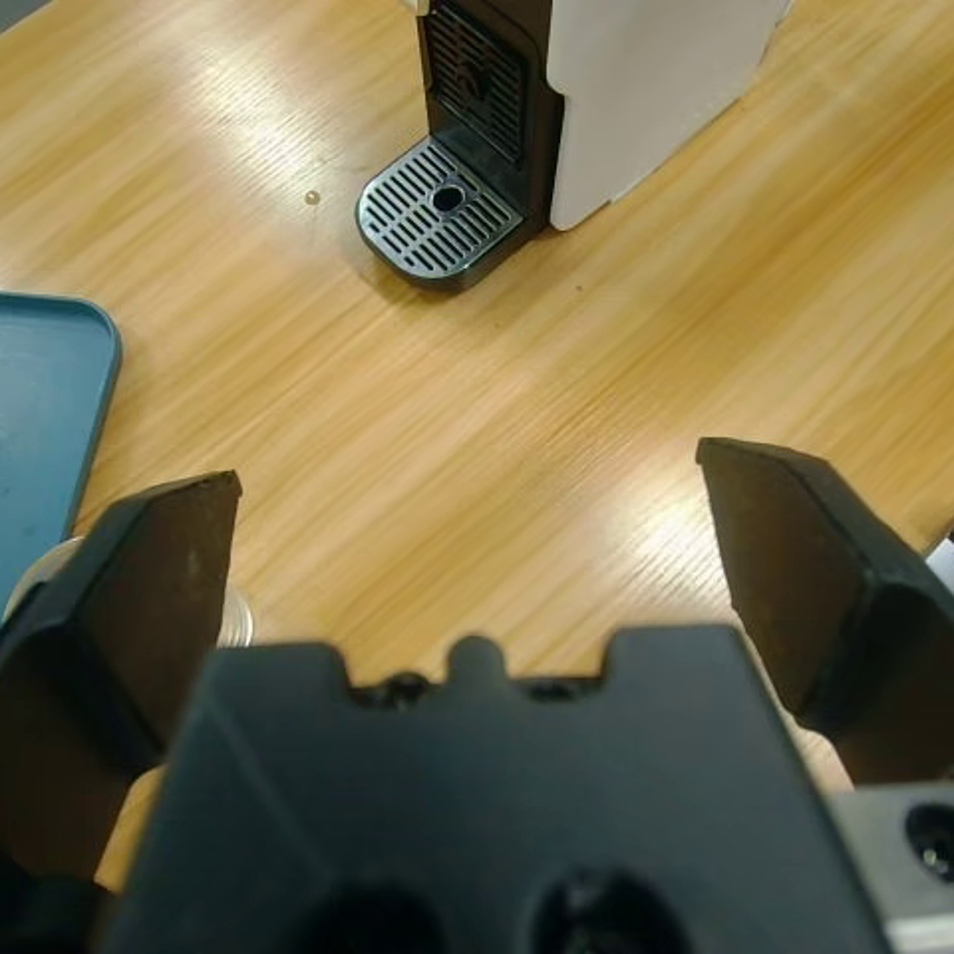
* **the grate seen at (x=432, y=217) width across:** 7.5 centimeters.
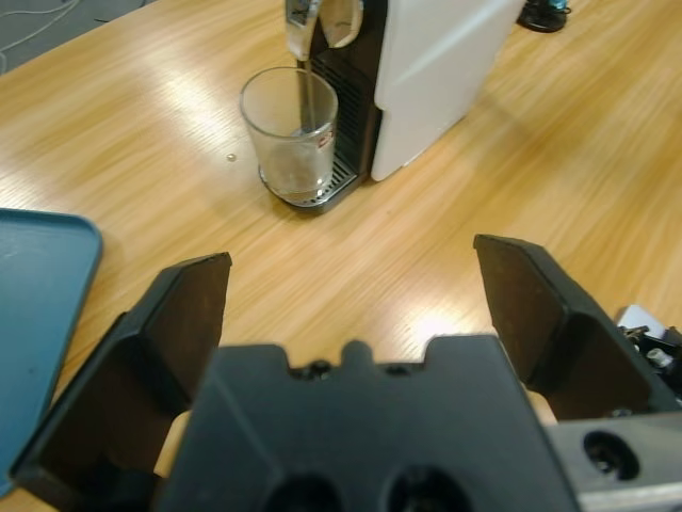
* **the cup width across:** 6.3 centimeters.
